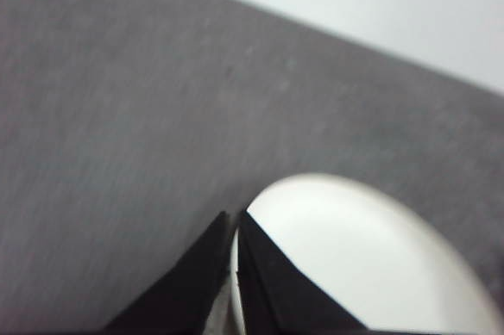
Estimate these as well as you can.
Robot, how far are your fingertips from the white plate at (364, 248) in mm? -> 236 mm
